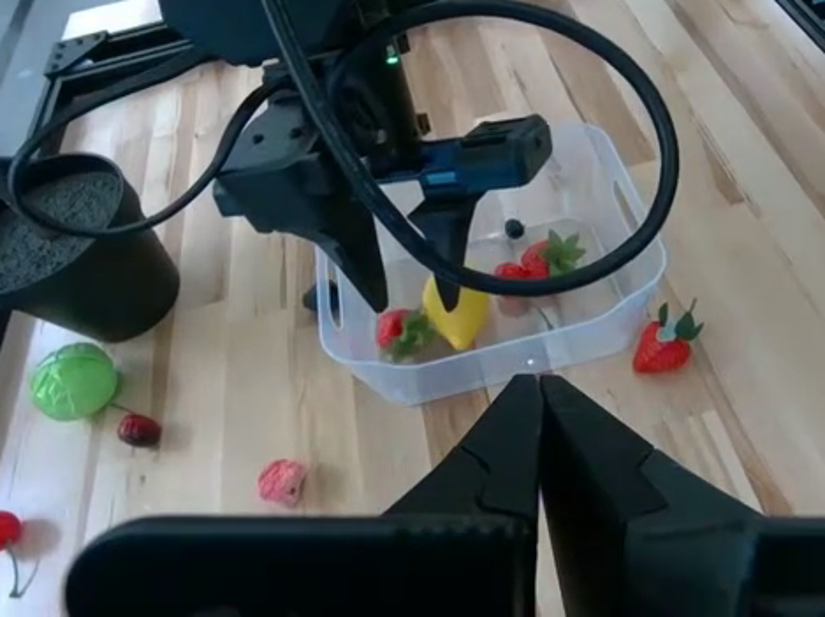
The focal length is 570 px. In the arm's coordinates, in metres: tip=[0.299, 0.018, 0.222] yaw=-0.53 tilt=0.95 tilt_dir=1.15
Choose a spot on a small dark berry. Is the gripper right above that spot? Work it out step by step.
Small dark berry: at (512, 227)
Spot straight below the gripper: (580, 583)
Error right in the image ~ -0.030 m
Error up in the image ~ 0.239 m
Image right, in the arm's axes = (cos(yaw), sin(yaw)) = (cos(-0.53), sin(-0.53)) = (0.863, -0.506)
Image up, in the arm's axes = (-sin(yaw), cos(yaw)) = (0.506, 0.863)
Move = error right * image right + error up * image up = -0.030 * (0.863, -0.506) + 0.239 * (0.506, 0.863) = (0.095, 0.221) m
New position = tip + move = (0.299, 0.018) + (0.095, 0.221) = (0.394, 0.239) m
Distance to move = sqrt(0.095**2 + 0.221**2) = 0.241 m
Lined up (within 0.02 m)? 0.241 >= 0.02, so no
